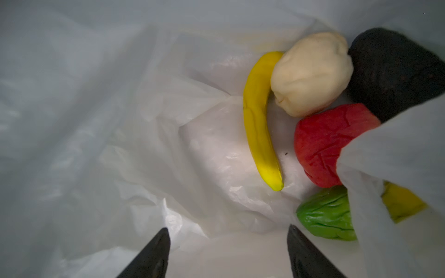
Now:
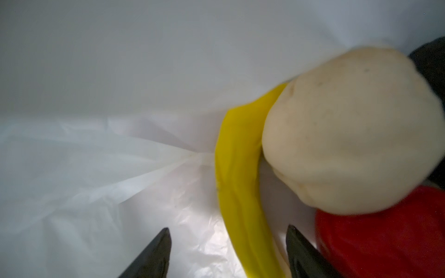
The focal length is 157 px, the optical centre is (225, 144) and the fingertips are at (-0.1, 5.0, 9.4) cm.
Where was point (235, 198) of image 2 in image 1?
[252, 111]
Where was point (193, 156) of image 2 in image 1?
[228, 97]
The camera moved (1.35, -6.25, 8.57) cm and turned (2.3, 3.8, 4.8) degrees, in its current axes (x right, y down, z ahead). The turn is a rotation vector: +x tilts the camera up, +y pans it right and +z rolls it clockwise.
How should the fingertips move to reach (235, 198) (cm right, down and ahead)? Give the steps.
Same point in image 1: (252, 111)
Lens distortion: small, but non-square pixels can throw off triangulation
Depth by eye ≈ 10.5 cm
Right of the camera ≈ 0.6 cm
Down from the camera ≈ 3.4 cm
From the fingertips = (right, down, depth) − fingertips = (0.6, 3.4, 10.5) − (-0.1, 5.0, 9.4) = (0.7, -1.6, 1.1) cm
If I closed now, would that point be between the fingertips? no
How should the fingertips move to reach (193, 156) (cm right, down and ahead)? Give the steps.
Same point in image 1: (228, 97)
Lens distortion: small, but non-square pixels can throw off triangulation
Depth by eye ≈ 14.0 cm
Right of the camera = (x − centre x) × depth / focal length = (193 − 225) × 14.0 / 157 = -2.9 cm
Down from the camera = (y − centre y) × depth / focal length = (156 − 144) × 14.0 / 157 = 1.1 cm
From the fingertips = (right, down, depth) − fingertips = (-2.9, 1.1, 14.0) − (-0.1, 5.0, 9.4) = (-2.8, -3.9, 4.6) cm
If I closed now, would that point be between the fingertips? no
